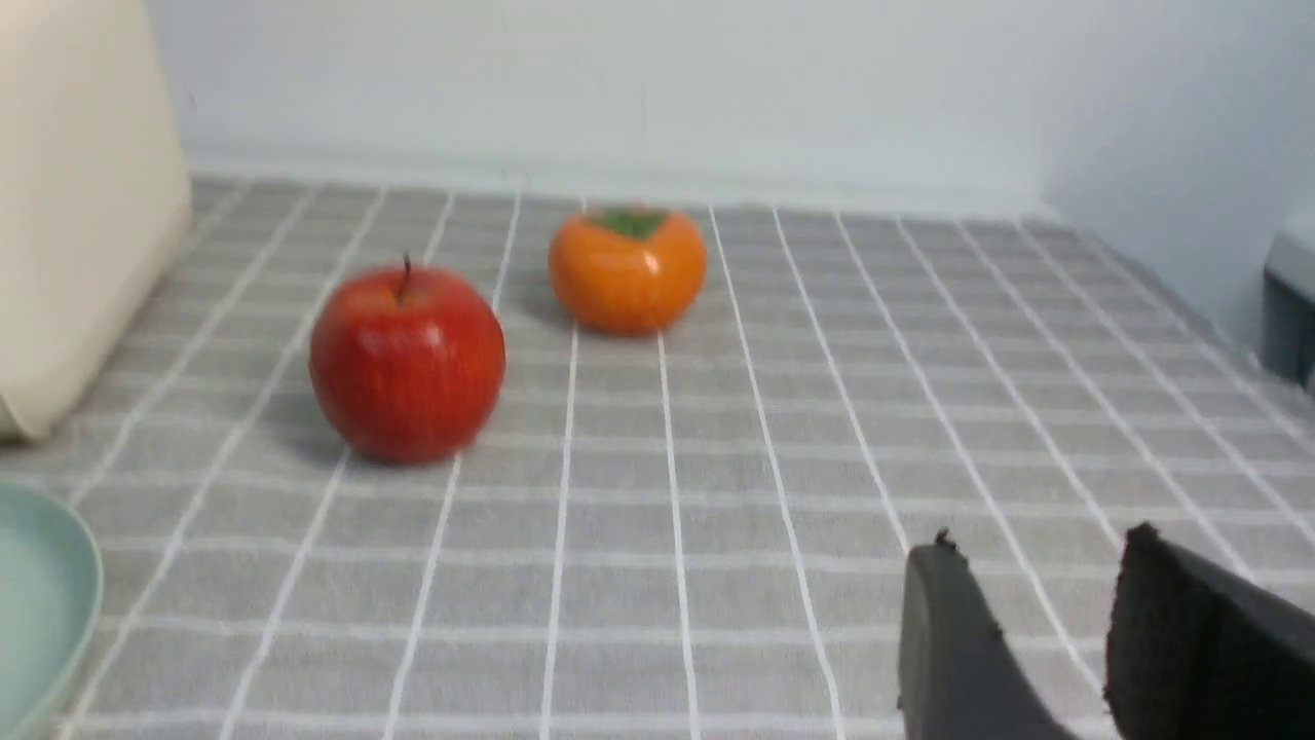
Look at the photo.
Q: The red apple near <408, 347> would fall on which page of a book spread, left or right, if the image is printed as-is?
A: left
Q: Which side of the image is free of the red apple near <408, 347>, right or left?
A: right
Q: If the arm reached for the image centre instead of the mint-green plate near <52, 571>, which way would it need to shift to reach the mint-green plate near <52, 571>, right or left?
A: left
